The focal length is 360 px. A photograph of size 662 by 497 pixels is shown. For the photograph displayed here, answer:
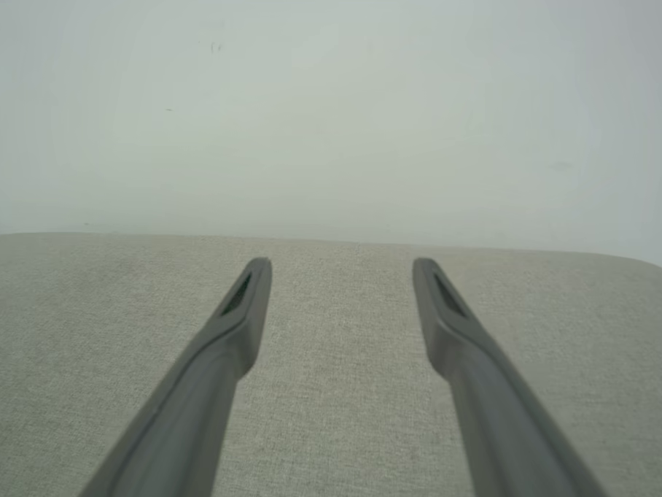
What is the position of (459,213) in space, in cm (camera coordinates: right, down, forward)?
(22.5, -6.2, 61.7)

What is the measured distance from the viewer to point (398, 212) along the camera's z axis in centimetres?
63.3

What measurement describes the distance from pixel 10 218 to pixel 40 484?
0.81 metres

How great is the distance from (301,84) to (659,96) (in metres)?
0.53

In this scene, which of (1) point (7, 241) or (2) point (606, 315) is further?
(1) point (7, 241)

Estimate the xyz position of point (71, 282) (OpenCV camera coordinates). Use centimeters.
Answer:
(-31.5, 4.1, 43.0)

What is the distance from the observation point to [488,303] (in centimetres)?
36.3

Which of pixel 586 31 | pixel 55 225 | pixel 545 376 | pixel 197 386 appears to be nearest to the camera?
pixel 197 386

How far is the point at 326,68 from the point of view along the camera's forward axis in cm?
54.0

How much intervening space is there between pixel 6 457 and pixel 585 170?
760mm

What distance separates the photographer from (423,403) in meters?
0.27

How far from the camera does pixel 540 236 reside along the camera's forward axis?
0.61 m

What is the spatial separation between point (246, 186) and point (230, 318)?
0.60 meters

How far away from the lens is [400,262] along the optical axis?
441 mm

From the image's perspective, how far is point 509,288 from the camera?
0.39 metres

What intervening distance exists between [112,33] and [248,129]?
0.857ft

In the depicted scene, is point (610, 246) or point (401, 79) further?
point (610, 246)

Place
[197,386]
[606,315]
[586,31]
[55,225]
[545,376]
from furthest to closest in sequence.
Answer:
[55,225] > [586,31] > [606,315] > [545,376] > [197,386]

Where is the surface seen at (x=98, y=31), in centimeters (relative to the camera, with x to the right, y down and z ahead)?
(-37.8, -35.3, 56.4)

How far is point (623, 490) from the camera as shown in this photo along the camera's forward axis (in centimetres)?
20.9

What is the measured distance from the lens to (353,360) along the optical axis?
304mm

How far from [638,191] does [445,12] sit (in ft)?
1.38

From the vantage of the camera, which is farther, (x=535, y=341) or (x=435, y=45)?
(x=435, y=45)
